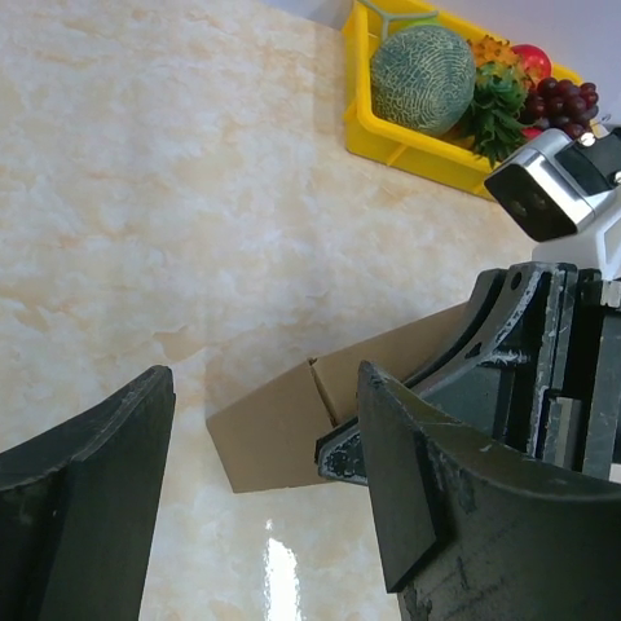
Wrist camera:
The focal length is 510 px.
Q: Which horizontal direction in the frame leads the cardboard at <267, 434> to the melon?
A: right
Q: If the melon is your reference, is the cardboard at <267, 434> up or down in this image?
A: down
Q: In the robot's view, is the melon narrower than 200 mm? (yes/no)
A: yes
Q: would the cardboard at <267, 434> travel farther from the camera or closer to it on its way to the melon?
A: farther
